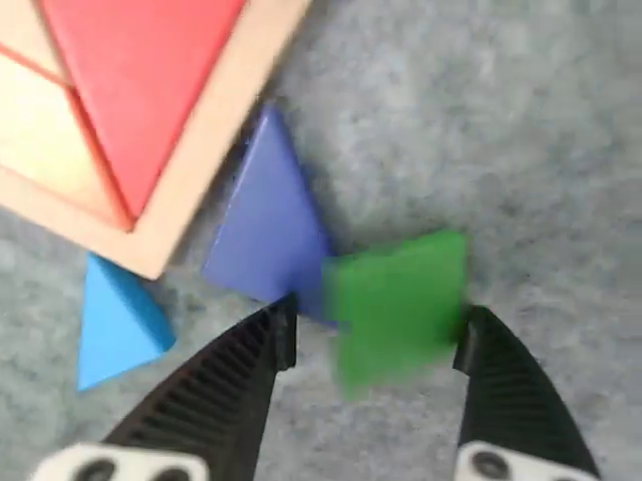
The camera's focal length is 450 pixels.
| farther of the surface at (x=452, y=28) and the surface at (x=533, y=255) | the surface at (x=533, y=255) |
| camera depth of the surface at (x=138, y=258) | 4 inches |
| true distance the surface at (x=551, y=303) to the surface at (x=138, y=258) | 4 inches |
| the surface at (x=500, y=211) distance from lens | 4 inches |
| estimated depth of the surface at (x=165, y=253) | 4 inches |
| the surface at (x=559, y=251) range from camera | 4 inches |
